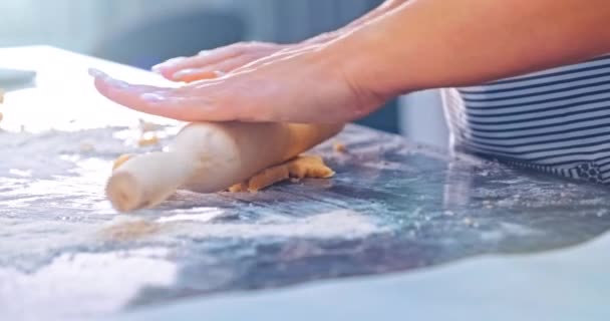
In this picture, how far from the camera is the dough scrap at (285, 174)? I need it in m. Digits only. 1.022
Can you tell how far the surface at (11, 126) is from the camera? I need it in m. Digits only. 1.192
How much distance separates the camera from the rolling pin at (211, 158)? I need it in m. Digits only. 0.938
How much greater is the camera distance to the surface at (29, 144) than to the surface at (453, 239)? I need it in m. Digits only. 0.293
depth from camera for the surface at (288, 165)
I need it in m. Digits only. 1.031
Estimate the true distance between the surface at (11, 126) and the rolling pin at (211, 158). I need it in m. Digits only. 0.311
